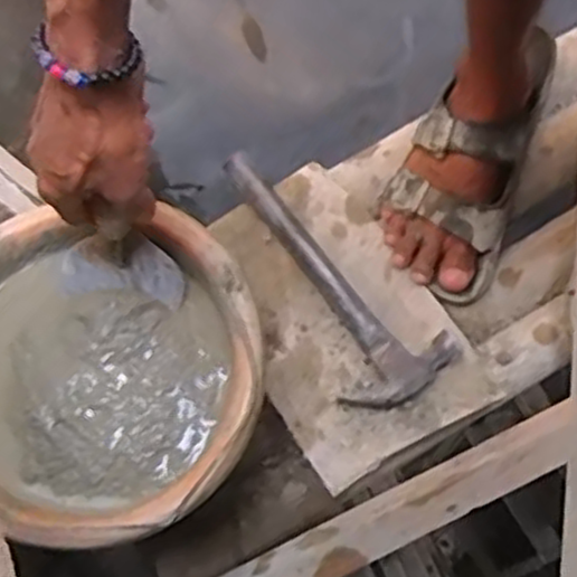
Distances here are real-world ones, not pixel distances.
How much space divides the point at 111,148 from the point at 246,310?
169 mm

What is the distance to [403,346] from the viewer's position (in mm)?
696

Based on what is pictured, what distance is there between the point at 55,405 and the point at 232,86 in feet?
2.249

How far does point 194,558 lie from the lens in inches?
28.65

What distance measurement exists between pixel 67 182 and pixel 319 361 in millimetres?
298

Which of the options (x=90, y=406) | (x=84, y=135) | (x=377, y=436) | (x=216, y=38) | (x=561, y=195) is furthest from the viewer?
(x=216, y=38)

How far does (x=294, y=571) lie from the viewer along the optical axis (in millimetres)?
710

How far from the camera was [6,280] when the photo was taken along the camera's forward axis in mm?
660

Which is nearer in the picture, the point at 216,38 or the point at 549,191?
the point at 549,191

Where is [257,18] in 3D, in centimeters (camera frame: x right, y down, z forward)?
(-3.9, -35.1, 110.3)

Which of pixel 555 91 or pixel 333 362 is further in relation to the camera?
pixel 555 91

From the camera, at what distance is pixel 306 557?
71.1 centimetres

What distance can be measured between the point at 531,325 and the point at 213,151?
680 mm

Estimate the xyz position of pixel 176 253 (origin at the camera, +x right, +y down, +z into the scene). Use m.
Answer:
(-0.085, -0.026, 0.639)

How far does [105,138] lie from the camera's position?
0.482m

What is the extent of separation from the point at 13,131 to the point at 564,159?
0.639 meters

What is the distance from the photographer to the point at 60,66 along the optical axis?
0.450 meters

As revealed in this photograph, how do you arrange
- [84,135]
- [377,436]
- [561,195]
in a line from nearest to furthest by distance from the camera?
[84,135], [377,436], [561,195]

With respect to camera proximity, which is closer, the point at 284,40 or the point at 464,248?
the point at 464,248

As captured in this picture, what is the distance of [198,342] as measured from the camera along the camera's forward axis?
631mm

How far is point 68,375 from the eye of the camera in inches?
24.60

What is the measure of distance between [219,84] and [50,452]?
0.697 m

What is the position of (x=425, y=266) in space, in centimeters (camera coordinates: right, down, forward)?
(12.0, -1.9, 72.2)
